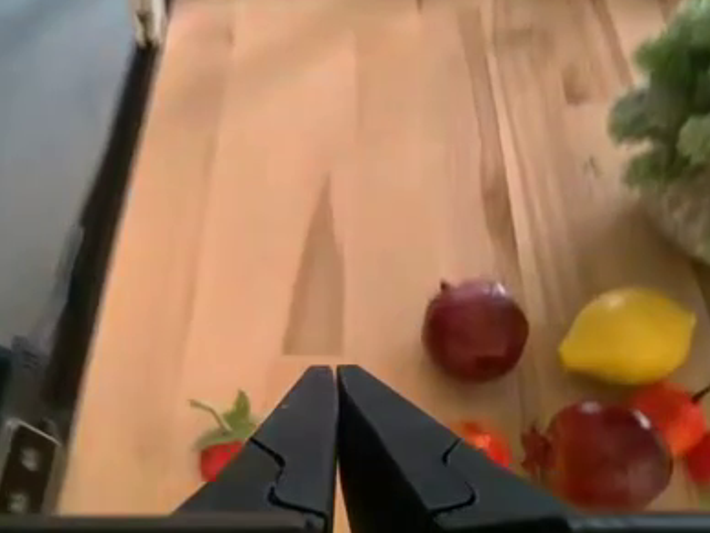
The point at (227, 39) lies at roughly 420 mm from the camera.
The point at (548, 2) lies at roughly 436 mm from the camera.
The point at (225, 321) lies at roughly 306 mm from the camera.
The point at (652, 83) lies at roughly 280 mm from the camera.
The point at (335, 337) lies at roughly 302 mm from the camera.
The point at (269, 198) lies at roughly 347 mm from the camera.
